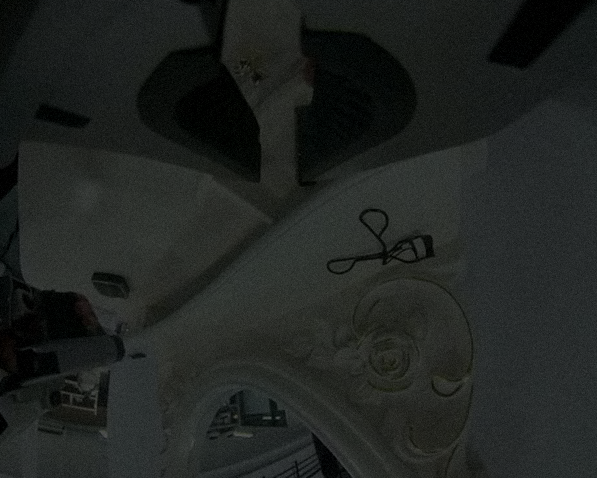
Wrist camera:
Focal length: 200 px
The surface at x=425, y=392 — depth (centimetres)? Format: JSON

{"value_cm": 13.6}

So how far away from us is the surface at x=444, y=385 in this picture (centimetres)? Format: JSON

{"value_cm": 12.9}

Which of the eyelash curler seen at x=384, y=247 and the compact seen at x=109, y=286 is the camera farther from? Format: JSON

{"value": "compact"}

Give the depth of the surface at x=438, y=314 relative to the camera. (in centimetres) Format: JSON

{"value_cm": 16.7}

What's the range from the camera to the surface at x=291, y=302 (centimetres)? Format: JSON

{"value_cm": 26.3}

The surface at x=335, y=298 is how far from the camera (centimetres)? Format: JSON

{"value_cm": 24.8}

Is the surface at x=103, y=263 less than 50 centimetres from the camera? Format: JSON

{"value": true}

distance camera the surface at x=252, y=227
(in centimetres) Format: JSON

{"value_cm": 27.7}

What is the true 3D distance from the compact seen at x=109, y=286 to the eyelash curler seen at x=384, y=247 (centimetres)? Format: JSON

{"value_cm": 44.7}

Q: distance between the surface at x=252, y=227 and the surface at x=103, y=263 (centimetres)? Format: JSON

{"value_cm": 27.9}

